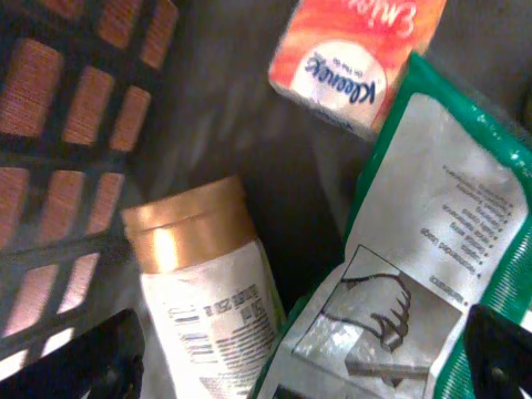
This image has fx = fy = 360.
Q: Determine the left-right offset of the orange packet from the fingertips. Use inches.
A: Right: 0.7 in
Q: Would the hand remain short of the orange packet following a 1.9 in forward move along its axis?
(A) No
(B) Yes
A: (B)
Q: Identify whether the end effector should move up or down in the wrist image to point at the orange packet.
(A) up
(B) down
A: (A)
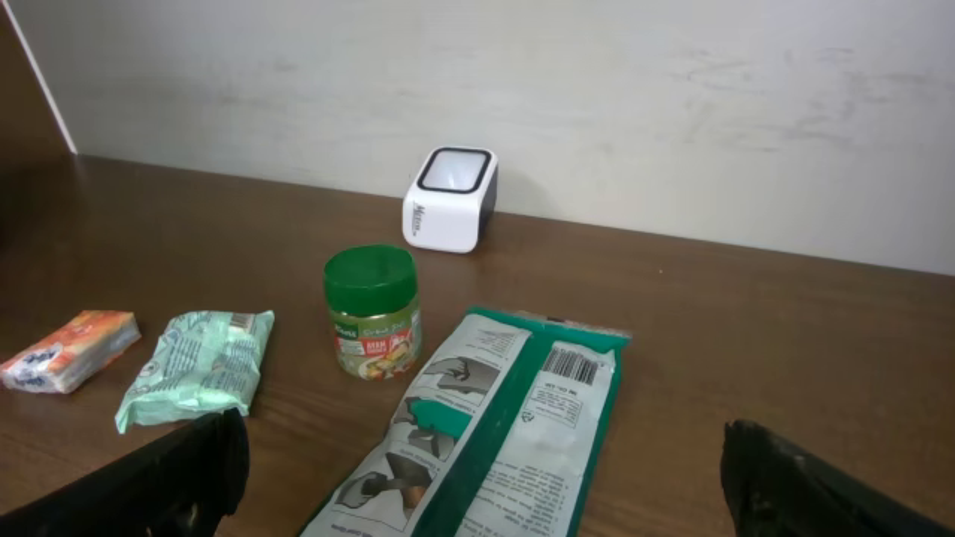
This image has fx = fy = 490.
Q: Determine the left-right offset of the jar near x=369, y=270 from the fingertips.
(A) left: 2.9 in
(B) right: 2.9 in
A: (A)
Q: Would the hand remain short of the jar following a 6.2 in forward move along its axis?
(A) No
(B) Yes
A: (B)
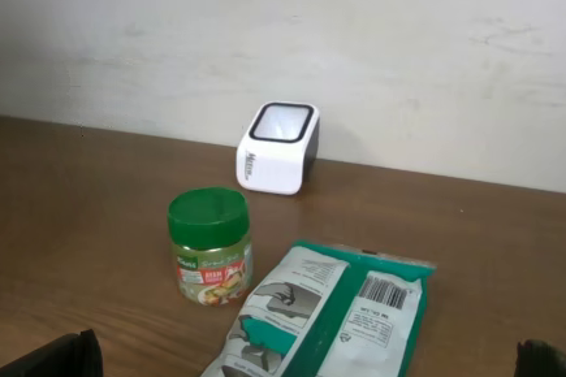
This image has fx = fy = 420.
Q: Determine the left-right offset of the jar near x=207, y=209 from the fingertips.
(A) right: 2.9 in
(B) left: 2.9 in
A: (B)
